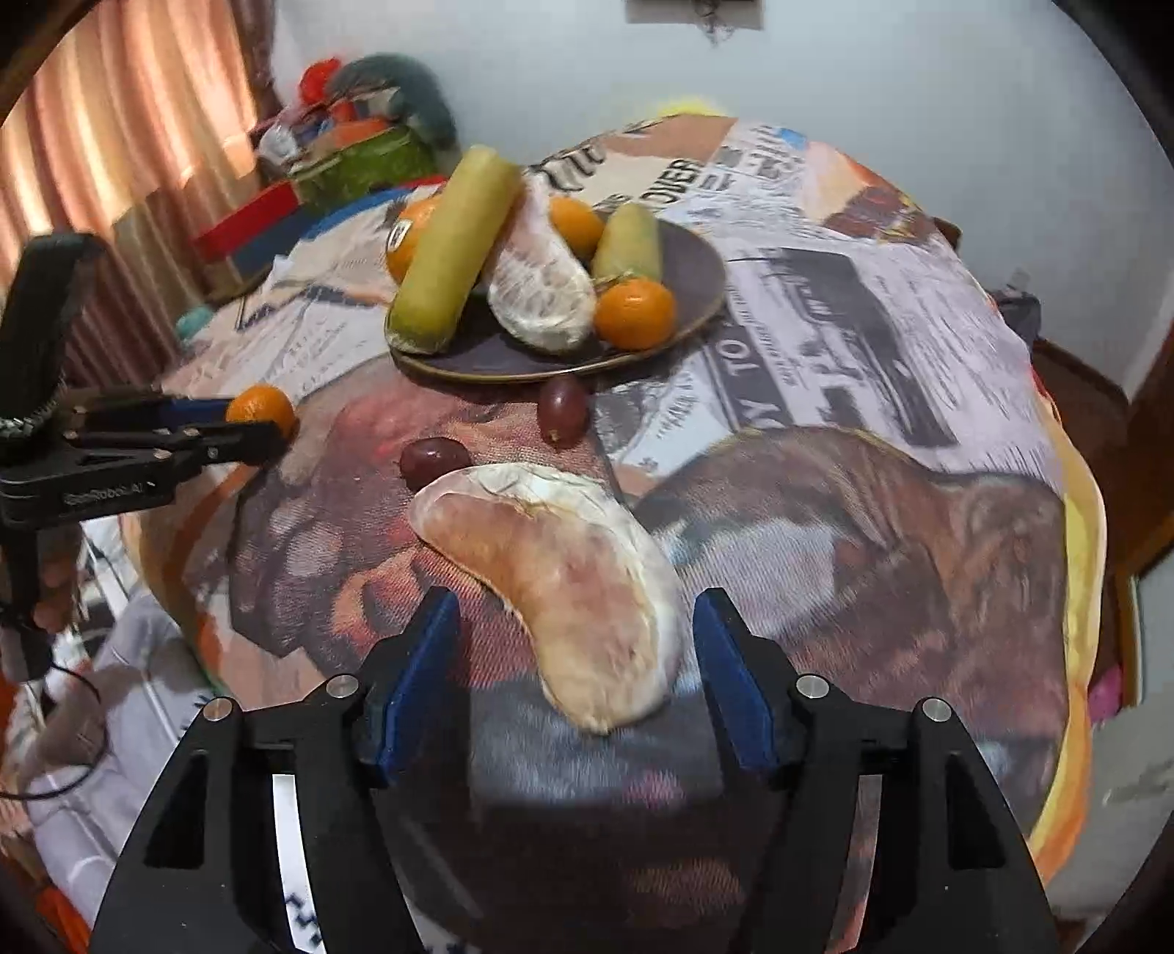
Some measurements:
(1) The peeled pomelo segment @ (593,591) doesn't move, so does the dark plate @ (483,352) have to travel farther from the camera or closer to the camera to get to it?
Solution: Closer.
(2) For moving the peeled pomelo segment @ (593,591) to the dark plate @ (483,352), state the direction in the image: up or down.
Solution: Up.
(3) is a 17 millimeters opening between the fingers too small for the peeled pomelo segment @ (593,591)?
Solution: Yes.
